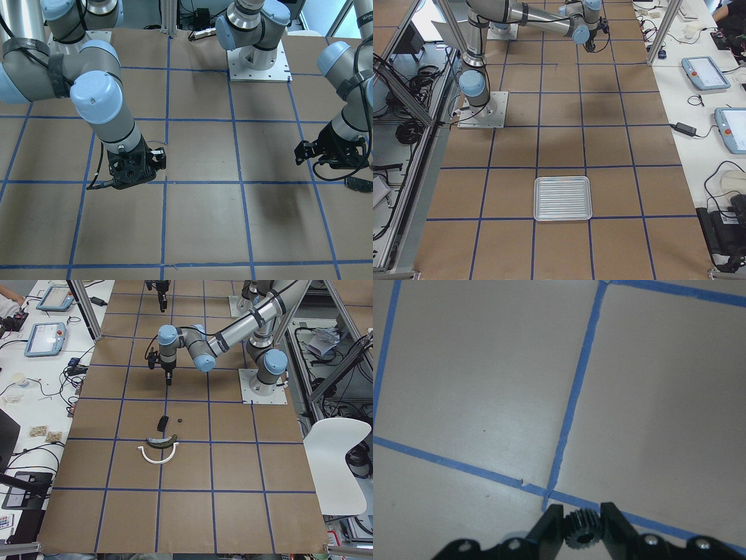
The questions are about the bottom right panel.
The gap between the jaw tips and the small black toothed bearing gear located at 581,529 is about 3.0cm.
